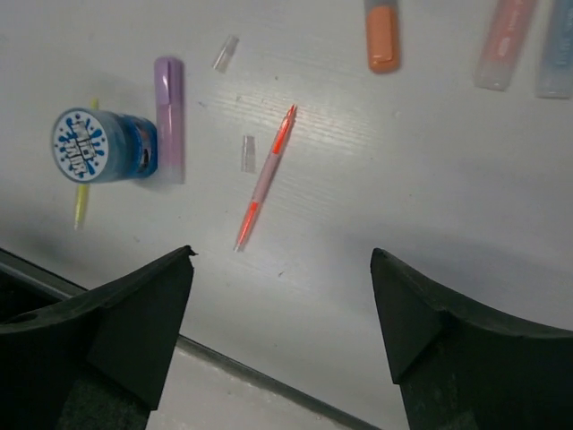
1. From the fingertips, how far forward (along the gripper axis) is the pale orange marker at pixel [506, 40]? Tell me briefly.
Roughly 17.3 cm ahead of the tips.
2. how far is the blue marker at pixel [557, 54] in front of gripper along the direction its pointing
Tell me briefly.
16.2 cm.
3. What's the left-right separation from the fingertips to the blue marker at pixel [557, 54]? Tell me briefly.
18.9 cm right, more or less.
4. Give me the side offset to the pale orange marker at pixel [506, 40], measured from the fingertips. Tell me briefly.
Probably 15.6 cm right.
